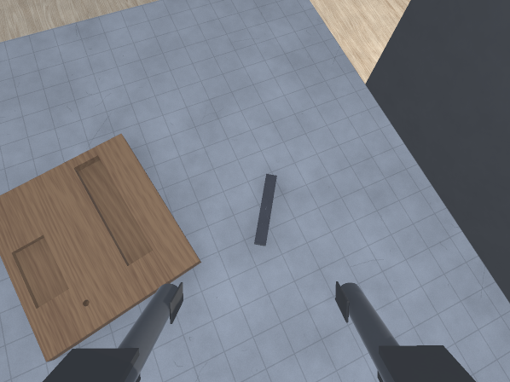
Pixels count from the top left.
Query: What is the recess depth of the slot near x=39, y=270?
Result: 6 mm.
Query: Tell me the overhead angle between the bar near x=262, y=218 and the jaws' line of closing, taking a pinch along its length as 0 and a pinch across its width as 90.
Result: 81°.
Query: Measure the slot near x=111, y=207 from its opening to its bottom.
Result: 9 mm.
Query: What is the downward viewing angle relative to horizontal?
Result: 70°.
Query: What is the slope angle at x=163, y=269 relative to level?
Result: 0°.
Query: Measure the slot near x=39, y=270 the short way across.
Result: 30 mm.
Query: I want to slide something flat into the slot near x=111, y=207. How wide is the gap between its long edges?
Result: 26 mm.
